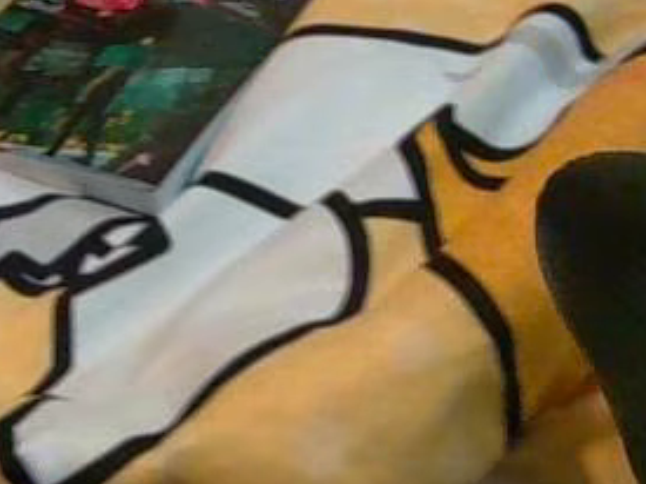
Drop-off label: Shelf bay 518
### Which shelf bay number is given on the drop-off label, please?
Shelf bay 518.

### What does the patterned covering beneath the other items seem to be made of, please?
It seems to be made of fabric.

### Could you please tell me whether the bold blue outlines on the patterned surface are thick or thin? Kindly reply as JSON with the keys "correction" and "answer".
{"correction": "The bold outlines are black, not blue.", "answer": "thick"}

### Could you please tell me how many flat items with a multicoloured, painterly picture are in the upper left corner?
Just one.

### For this image, is the spot at [137, 17] less than 75 centimeters away from the camera? (Y/N)
Y

